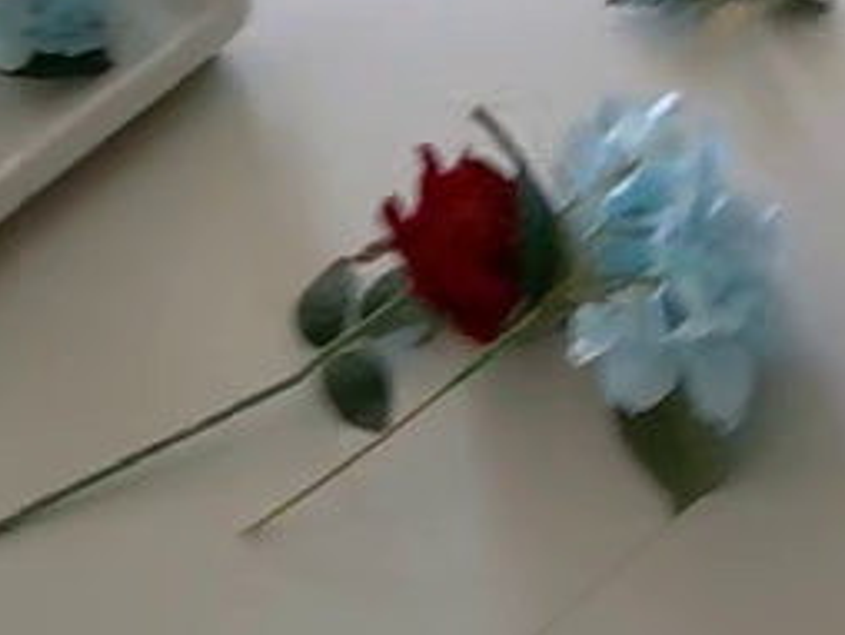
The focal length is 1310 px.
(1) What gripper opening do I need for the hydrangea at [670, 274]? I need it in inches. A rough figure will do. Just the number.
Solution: 3
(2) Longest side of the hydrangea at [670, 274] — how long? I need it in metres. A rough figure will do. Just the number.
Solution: 0.13
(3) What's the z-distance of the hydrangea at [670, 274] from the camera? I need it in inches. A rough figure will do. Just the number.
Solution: 20
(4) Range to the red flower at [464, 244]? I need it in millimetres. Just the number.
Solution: 586
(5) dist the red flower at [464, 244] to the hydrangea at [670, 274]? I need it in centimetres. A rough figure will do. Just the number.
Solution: 12
